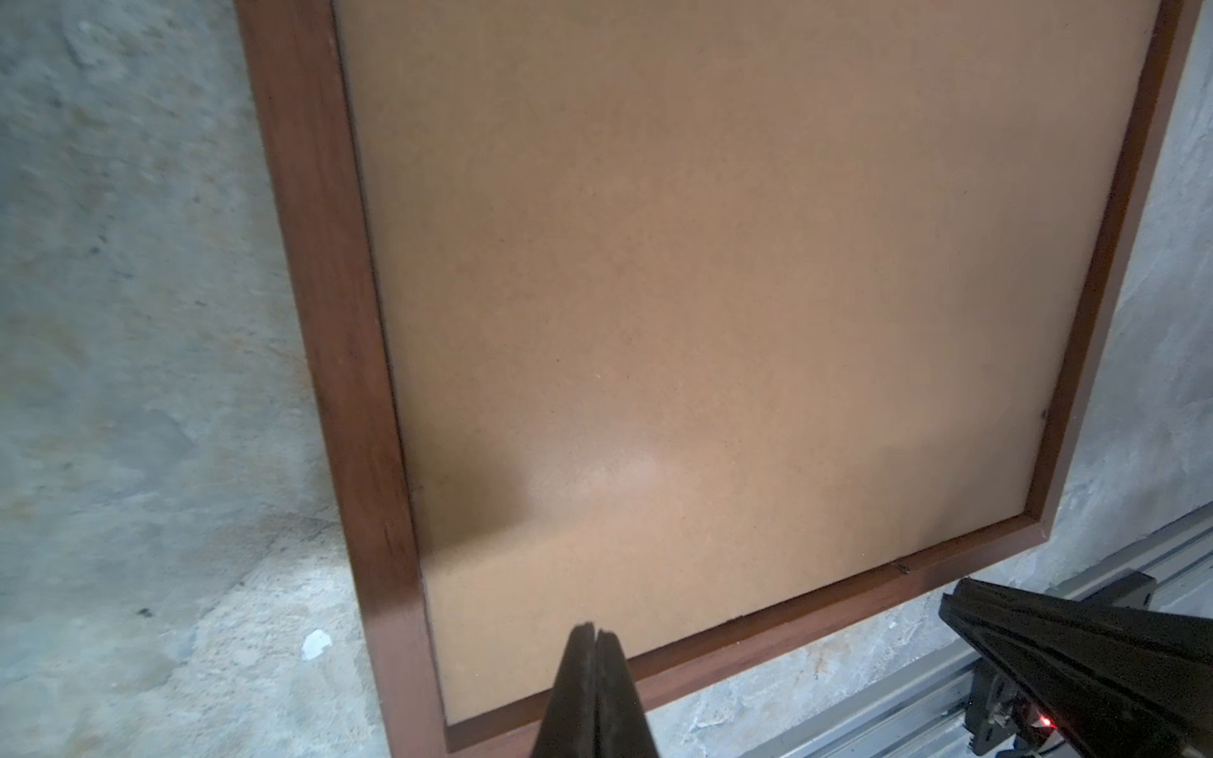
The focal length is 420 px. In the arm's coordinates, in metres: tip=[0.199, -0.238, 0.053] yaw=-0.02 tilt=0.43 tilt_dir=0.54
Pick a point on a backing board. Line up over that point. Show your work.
Backing board: pixel (722, 263)
Where the gripper would land: (538, 545)
Offset right in the picture: about 0.056 m
Offset up in the picture: about 0.078 m
Picture right, in the arm's axes = (cos(yaw), sin(yaw)) = (cos(-0.02), sin(-0.02)) = (1.000, -0.020)
Picture up, in the arm's axes = (-sin(yaw), cos(yaw)) = (0.020, 1.000)
Move = offset right * picture right + offset up * picture up = 0.056 * (1.000, -0.020) + 0.078 * (0.020, 1.000) = (0.058, 0.077) m
Target = tip + move = (0.199, -0.238) + (0.058, 0.077) = (0.257, -0.161) m
Distance to move = sqrt(0.058^2 + 0.077^2) = 0.096 m
Already lined up (within 0.02 m)? 0.096 >= 0.02, so no
